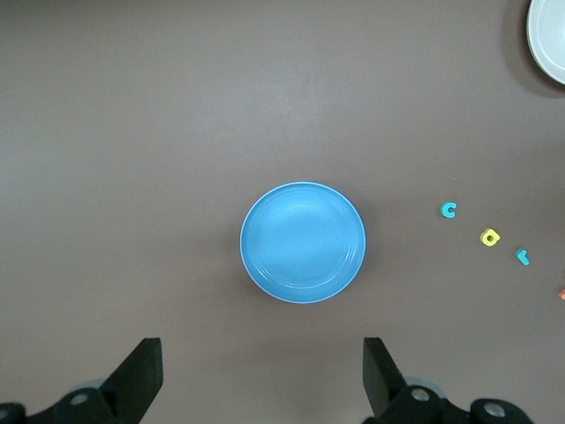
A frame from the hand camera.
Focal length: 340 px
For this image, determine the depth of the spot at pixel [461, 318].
Roughly 58.0 cm.
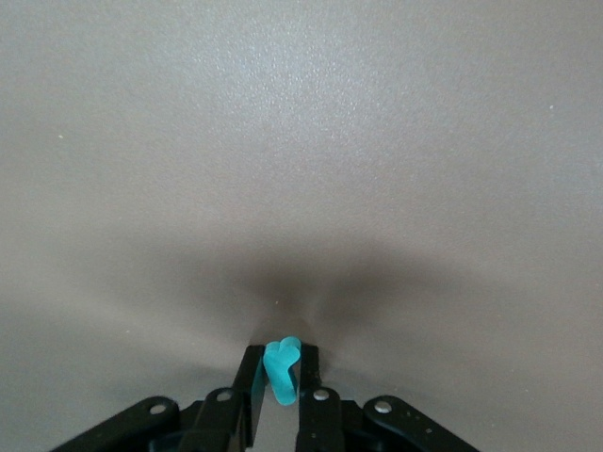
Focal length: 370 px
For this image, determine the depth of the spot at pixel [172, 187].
Roughly 14.4 cm.
